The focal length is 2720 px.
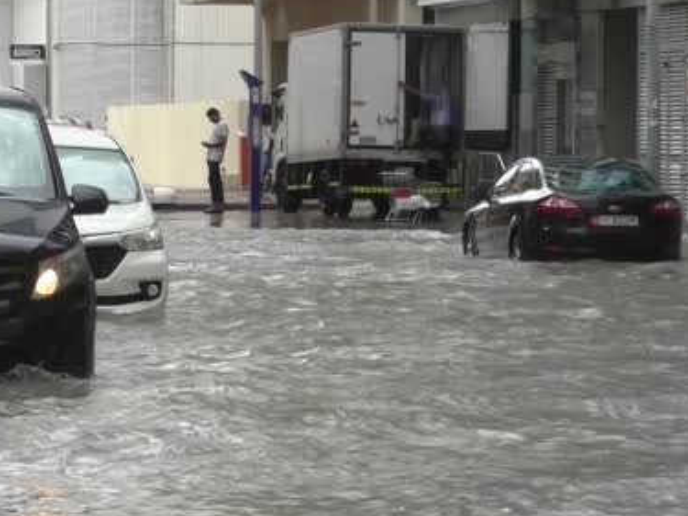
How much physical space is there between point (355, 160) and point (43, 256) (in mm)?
30273

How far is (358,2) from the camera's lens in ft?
190

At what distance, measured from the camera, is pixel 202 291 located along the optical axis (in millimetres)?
24477

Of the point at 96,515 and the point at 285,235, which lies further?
the point at 285,235

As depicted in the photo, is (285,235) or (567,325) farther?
(285,235)

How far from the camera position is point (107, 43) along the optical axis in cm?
7595

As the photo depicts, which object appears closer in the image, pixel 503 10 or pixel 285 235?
pixel 285 235

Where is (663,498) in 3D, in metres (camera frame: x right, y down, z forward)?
(1.25, 0.94, 10.66)

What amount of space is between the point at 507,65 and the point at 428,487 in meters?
35.4

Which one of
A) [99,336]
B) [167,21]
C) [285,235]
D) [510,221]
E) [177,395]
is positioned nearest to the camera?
[177,395]

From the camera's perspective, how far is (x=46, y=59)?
246 ft

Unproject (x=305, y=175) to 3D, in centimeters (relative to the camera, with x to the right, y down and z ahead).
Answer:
(-67, -144, 4745)

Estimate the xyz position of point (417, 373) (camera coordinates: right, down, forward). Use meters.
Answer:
(0.44, 0.69, 16.29)

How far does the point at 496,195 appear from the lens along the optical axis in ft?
102

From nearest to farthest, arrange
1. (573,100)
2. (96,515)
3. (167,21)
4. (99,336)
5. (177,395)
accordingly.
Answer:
(96,515)
(177,395)
(99,336)
(573,100)
(167,21)

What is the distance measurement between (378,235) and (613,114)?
8310mm

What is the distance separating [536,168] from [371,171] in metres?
14.6

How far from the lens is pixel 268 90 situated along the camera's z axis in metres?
66.0

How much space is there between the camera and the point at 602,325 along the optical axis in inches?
807

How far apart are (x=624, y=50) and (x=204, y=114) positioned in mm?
22285

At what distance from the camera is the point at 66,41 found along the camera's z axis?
7625 centimetres

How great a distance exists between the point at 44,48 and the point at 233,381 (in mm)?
55644

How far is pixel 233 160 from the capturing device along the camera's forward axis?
66145 mm
